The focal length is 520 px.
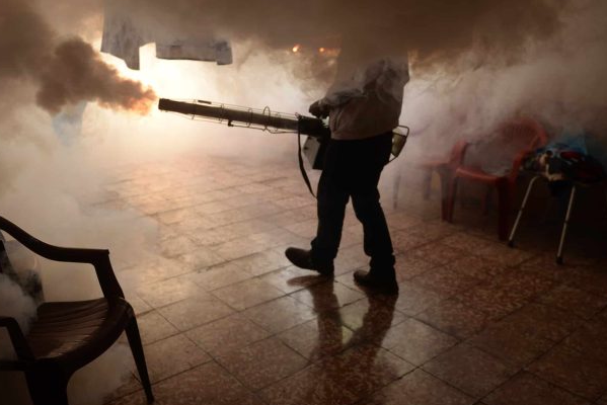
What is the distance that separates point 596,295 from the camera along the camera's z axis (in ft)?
11.9

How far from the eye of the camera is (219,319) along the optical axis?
11.1ft

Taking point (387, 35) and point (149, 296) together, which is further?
point (149, 296)

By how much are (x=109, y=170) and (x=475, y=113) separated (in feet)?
15.4

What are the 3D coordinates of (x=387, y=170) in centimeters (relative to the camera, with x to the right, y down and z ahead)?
(101, -38, 617)

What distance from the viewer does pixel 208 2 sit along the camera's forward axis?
8.07 feet

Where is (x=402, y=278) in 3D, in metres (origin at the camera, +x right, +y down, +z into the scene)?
(0.76, 0.58, 3.95)

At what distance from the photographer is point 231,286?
12.6 ft

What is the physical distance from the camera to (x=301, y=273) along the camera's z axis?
13.2 feet

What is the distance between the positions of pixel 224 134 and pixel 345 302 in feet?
16.8

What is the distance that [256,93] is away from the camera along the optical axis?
277 inches

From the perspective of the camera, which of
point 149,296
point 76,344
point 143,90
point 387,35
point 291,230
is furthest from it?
point 291,230

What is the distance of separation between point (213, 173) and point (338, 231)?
11.5 feet

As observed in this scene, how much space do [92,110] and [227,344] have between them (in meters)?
4.50

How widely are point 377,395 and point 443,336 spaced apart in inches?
28.2

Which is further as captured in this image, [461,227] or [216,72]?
[216,72]

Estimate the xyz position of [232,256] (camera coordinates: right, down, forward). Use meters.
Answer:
(-0.58, 0.44, 4.35)

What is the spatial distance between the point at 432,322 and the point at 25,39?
276 centimetres

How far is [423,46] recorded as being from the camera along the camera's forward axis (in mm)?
2679

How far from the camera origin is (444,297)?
3629mm

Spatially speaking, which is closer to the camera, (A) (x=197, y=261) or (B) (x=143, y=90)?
(B) (x=143, y=90)

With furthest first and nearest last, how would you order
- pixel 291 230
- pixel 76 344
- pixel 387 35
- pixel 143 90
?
pixel 291 230 > pixel 143 90 > pixel 387 35 > pixel 76 344

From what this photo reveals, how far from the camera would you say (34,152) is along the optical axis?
11.6ft
